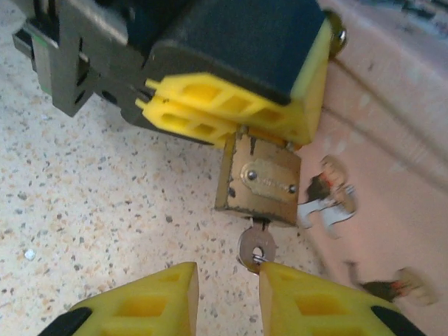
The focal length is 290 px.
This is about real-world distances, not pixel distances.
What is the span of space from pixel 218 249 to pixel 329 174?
66mm

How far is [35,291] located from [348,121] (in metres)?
0.141

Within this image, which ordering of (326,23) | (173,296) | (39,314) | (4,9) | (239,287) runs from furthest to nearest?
(4,9)
(239,287)
(39,314)
(326,23)
(173,296)

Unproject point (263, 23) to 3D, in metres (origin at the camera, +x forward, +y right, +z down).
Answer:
(0.076, 0.010, -0.038)

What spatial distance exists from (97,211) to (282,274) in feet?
0.332

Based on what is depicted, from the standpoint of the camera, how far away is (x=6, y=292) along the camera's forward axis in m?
0.114

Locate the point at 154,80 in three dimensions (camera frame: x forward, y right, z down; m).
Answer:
(0.077, -0.019, -0.024)

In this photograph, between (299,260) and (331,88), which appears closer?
(331,88)

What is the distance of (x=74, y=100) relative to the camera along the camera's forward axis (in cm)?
10.3

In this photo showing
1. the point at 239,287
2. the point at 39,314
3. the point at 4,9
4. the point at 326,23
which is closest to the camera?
the point at 326,23

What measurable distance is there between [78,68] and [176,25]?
3.6 cm

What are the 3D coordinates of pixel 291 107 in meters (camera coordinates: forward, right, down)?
(0.084, 0.020, -0.017)

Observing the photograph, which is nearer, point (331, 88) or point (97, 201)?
point (331, 88)

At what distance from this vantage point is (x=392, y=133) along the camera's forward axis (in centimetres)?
9.5

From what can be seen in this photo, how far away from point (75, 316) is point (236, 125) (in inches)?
2.73

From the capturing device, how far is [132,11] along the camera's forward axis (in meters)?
0.064

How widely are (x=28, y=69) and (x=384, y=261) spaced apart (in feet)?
0.739

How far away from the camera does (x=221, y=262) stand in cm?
14.4

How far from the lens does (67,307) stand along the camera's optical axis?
11.6cm

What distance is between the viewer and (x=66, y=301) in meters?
0.117

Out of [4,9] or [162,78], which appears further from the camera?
[4,9]

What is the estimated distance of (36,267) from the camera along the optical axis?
4.78 inches

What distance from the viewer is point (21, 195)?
13.8 centimetres
